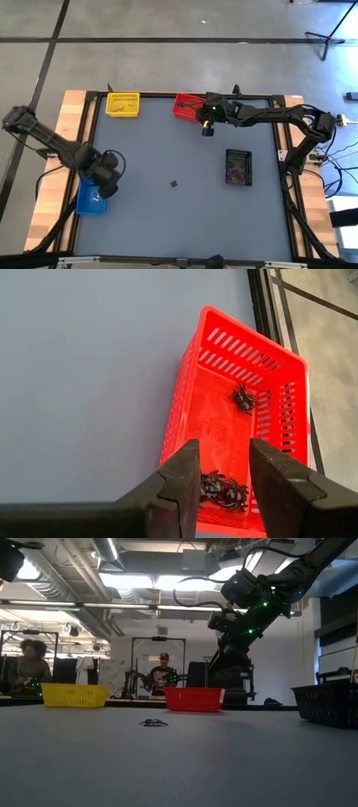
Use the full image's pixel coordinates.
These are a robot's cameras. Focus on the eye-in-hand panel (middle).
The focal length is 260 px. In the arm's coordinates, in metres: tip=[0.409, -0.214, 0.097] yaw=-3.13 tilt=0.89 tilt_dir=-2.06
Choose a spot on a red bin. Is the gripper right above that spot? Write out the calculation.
Red bin: at (291, 411)
Spot straight below the gripper: (145, 479)
Error right in the image ≈ 0.115 m
Error up in the image ≈ 0.062 m
Image right, in the arm's axes = (cos(yaw), sin(yaw)) = (cos(-3.13), sin(-3.13)) = (-1.000, -0.012)
Image up, in the arm's axes = (-sin(yaw), cos(yaw)) = (0.012, -1.000)
Move = error right × image right + error up × image up = 0.115 × (-1.000, -0.012) + 0.062 × (0.012, -1.000) = (-0.114, -0.063) m
Goal = tip + move = (0.409, -0.214) + (-0.114, -0.063) = (0.295, -0.277) m
Length of the move = √((-0.114)² + (-0.063)²) = 0.130 m
Lined up (within 0.02 m)? 0.130 ≥ 0.02, so no
